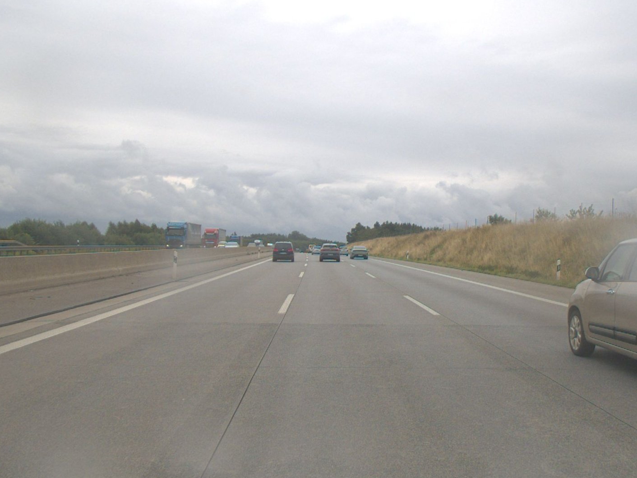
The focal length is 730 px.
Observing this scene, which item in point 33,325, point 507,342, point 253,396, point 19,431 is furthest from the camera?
point 33,325

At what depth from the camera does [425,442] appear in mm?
5703

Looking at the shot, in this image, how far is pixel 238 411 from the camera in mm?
6771

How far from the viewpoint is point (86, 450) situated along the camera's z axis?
5.48 metres

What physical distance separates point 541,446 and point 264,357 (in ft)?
16.4

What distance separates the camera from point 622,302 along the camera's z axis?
8.79 meters

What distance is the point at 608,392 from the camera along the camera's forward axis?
755cm

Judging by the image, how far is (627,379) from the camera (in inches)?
330

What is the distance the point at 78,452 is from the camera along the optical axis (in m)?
5.43

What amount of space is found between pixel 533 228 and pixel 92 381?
5245 cm

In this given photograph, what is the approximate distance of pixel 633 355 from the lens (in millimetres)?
8590

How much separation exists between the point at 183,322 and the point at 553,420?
9.13 m

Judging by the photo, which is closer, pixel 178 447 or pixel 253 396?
pixel 178 447

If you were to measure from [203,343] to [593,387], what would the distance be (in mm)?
5908

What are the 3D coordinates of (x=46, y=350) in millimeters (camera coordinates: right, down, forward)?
(-3837, 1496, 10458)

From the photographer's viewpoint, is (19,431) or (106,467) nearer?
(106,467)

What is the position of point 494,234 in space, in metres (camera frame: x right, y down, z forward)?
(16.37, -0.43, 67.25)

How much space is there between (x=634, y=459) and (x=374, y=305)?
517 inches

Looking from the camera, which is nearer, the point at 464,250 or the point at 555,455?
the point at 555,455

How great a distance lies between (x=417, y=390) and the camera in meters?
7.71

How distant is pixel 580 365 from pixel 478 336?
10.0 ft

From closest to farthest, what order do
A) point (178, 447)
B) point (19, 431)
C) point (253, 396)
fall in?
point (178, 447), point (19, 431), point (253, 396)

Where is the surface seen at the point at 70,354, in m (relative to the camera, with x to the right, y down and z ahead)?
(-3.39, 1.51, 10.13)
